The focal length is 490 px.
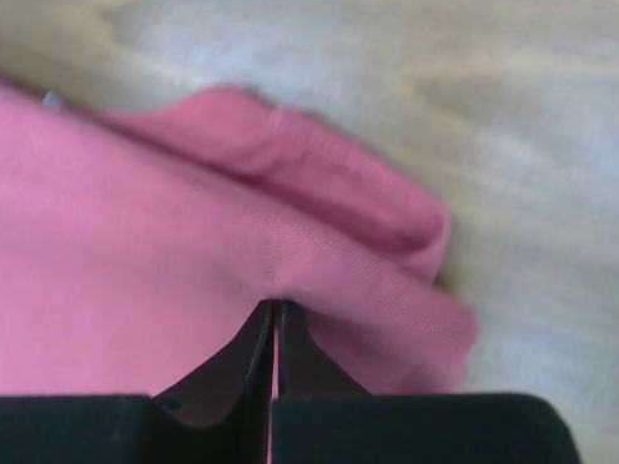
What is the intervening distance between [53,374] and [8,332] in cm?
2.7

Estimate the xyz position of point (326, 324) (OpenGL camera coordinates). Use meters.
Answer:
(0.005, -0.029, -0.153)

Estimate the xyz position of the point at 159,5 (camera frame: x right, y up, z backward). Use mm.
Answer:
(-50, 75, -162)

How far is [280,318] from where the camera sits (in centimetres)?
12.9

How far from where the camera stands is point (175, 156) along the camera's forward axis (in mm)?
166

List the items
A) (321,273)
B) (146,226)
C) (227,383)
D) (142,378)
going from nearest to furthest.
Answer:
1. (227,383)
2. (321,273)
3. (146,226)
4. (142,378)

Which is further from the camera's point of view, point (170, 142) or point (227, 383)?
point (170, 142)

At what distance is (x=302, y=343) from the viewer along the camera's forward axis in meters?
0.11

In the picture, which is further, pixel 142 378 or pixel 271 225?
pixel 142 378

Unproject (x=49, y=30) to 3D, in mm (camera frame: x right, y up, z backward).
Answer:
(-93, 72, -174)

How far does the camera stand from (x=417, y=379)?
158 mm

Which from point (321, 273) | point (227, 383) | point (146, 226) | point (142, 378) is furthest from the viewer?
point (142, 378)

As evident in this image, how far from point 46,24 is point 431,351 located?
17.4cm

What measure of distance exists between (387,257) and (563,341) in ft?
0.20

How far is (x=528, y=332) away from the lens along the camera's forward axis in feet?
0.52

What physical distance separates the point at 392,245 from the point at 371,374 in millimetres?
44

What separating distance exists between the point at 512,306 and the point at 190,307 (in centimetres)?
11.0

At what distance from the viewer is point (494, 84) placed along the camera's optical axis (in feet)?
0.47

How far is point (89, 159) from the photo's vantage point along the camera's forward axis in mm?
162

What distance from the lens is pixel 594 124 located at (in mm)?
141

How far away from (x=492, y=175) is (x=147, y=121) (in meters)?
0.11

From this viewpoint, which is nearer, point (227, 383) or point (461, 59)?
point (227, 383)

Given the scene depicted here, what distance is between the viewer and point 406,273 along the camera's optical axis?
14.7cm
